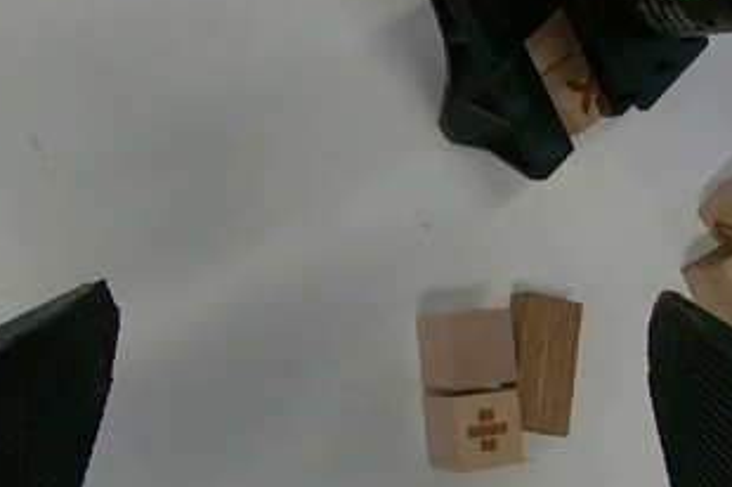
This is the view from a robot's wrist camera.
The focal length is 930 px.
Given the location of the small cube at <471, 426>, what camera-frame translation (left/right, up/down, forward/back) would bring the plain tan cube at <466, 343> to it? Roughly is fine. Right 2 millimeters, down 32 millimeters and back 7 millimeters.
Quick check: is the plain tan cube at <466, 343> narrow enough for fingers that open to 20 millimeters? No.
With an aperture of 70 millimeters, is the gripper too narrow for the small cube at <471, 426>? No.
